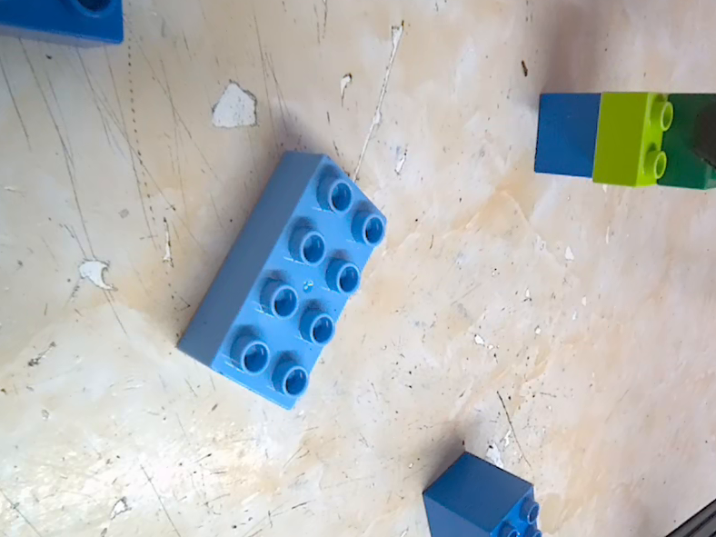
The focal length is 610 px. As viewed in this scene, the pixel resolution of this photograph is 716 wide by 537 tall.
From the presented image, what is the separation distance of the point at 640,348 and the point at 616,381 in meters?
0.034

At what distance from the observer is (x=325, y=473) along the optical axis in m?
0.219

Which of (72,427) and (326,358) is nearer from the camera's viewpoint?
(72,427)

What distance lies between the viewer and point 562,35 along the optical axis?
10.80 inches

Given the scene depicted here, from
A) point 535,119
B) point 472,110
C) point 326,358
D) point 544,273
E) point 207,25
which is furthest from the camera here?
point 544,273

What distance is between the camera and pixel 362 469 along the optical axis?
0.761 ft

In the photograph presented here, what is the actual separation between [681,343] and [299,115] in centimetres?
39.2

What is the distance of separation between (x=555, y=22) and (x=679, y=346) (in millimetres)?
292

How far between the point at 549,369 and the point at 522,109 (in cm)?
13.0

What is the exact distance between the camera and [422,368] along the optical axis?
0.247 metres

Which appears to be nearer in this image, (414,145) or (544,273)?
(414,145)

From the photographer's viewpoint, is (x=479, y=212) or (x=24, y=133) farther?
(x=479, y=212)

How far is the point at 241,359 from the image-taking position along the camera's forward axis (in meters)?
0.160

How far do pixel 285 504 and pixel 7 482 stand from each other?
0.088 m

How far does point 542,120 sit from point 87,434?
8.34 inches

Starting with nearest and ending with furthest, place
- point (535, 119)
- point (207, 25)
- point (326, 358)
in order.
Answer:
point (207, 25) → point (326, 358) → point (535, 119)

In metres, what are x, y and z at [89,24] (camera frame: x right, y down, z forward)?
(-0.051, -0.043, 0.130)

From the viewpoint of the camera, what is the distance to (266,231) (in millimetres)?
173

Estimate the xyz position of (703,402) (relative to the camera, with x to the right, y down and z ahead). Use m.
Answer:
(0.319, 0.116, 0.525)

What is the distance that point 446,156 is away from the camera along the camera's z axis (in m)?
0.236

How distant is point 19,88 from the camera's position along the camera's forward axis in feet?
0.465

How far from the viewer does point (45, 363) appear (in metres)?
0.151

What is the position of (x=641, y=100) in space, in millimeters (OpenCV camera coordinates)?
(102, -55, 218)
